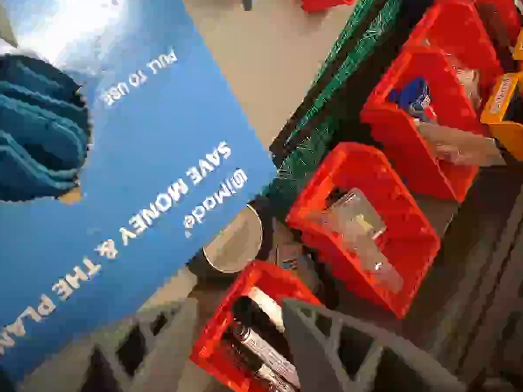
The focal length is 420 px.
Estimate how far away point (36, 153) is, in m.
0.171
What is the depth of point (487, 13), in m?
0.493
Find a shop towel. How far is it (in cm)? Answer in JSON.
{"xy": [16, 130], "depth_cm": 16.7}
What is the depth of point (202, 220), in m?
0.200
